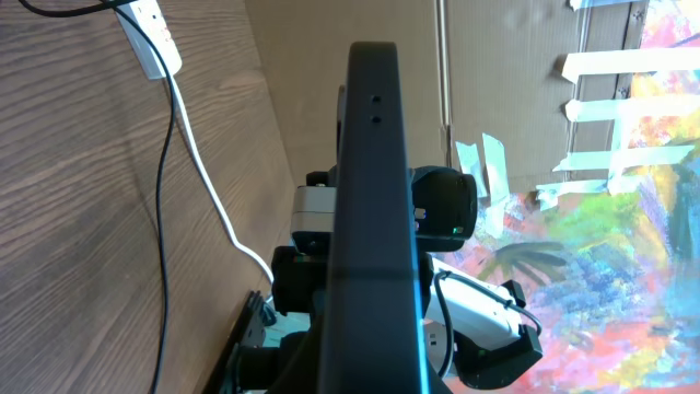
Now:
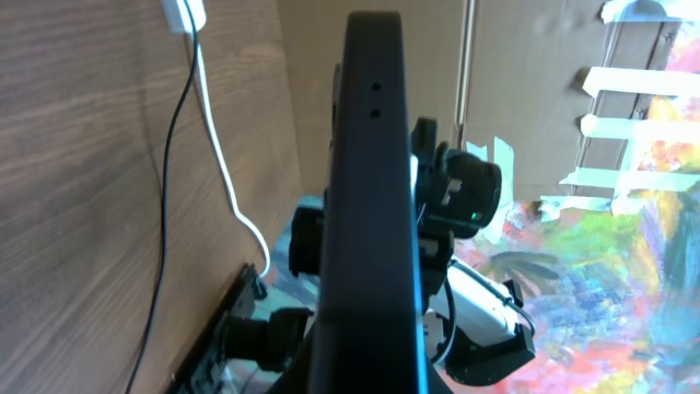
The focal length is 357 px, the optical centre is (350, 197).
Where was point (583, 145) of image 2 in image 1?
[571, 130]
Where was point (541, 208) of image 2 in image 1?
[539, 197]
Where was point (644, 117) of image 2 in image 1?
[627, 96]
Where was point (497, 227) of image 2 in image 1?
[497, 221]
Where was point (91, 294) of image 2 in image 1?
[98, 349]
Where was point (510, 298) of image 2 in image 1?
[511, 300]
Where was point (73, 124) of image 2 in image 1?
[62, 186]
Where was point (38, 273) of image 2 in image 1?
[43, 337]
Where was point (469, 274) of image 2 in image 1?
[465, 282]
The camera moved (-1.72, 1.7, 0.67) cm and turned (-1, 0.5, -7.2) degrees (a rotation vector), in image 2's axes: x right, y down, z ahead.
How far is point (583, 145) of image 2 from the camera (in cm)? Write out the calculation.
Same point in image 1: (571, 130)
Lens distortion: small
With the camera's turn undone = (571, 130) rotated by (1, -0.5, 7.2) degrees = (574, 152)
Disparity in x = 574 - 583 = -9 px, too small to triangulate
Estimated depth ~ 88.9 cm
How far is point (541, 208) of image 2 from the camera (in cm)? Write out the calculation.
Same point in image 1: (539, 197)
Lens distortion: small
With the camera's turn undone = (539, 197) rotated by (1, -0.5, 7.2) degrees = (534, 214)
Disparity in x = 534 - 541 = -7 px, too small to triangulate
Estimated depth ~ 99.5 cm
